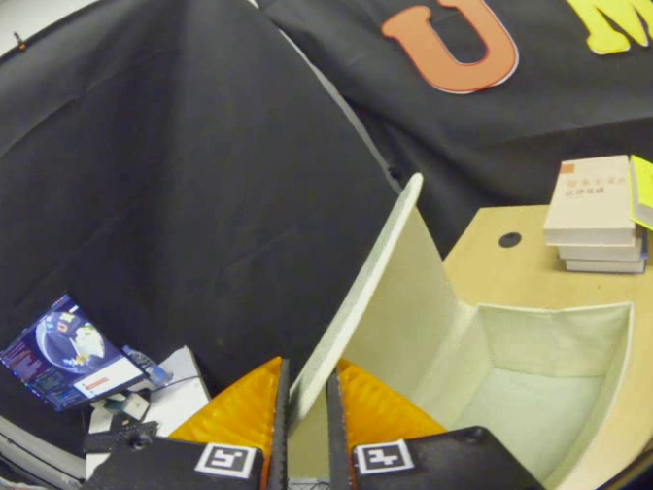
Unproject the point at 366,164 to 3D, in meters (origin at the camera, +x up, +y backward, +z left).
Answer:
(0.283, -0.939, -0.128)

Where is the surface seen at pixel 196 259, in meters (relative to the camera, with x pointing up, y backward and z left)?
(-0.051, -0.869, 0.381)

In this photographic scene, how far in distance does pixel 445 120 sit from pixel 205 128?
65.9 cm

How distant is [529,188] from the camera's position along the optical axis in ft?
2.282

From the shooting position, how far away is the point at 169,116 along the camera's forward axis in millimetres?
730

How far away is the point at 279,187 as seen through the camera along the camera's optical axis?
88.2 cm

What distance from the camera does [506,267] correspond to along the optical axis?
603mm

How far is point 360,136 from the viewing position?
3.055ft

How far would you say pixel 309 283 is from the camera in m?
0.992

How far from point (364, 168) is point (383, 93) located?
274 mm

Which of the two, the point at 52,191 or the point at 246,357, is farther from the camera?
the point at 246,357

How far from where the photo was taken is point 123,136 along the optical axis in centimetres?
70.6

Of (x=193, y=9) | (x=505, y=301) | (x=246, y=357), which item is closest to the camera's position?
(x=505, y=301)

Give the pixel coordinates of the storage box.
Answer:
[609,392]

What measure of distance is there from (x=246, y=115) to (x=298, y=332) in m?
0.813

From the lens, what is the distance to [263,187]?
2.850ft

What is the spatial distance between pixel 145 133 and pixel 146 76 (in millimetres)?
212
